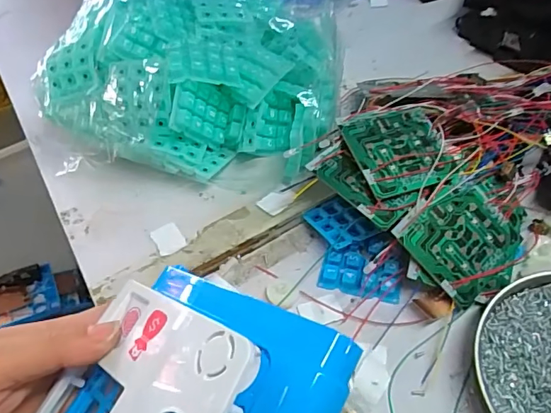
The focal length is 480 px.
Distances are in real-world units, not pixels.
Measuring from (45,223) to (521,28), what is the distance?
2.891 ft

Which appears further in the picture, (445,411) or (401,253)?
(401,253)

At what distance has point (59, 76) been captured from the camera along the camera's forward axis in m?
0.40

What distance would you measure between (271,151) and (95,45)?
0.17 meters

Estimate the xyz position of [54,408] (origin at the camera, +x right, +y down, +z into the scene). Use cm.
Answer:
(-10.4, 9.5, 22.6)

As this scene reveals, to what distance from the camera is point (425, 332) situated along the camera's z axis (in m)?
0.33

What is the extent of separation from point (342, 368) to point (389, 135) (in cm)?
22.2

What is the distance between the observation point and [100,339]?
0.704 ft

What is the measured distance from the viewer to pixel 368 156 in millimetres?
348

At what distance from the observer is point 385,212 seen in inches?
12.91

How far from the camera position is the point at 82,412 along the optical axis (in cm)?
23.2

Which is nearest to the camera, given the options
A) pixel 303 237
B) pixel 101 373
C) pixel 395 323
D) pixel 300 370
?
pixel 300 370

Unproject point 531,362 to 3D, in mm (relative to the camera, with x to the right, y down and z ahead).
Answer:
(162, 99, 303)

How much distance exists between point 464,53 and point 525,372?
0.34 metres

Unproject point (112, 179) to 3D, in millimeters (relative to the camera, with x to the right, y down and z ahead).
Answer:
(-141, -24, 418)

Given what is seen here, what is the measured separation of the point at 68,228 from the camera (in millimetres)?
389

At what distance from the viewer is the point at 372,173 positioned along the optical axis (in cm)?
33.9

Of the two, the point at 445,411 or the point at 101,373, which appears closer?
the point at 101,373

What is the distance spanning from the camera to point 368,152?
13.81 inches

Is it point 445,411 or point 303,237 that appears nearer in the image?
point 445,411

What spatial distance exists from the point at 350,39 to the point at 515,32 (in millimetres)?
161

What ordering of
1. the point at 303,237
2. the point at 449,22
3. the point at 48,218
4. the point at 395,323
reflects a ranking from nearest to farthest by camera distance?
1. the point at 395,323
2. the point at 303,237
3. the point at 449,22
4. the point at 48,218

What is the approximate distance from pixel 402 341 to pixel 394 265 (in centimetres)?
5.4
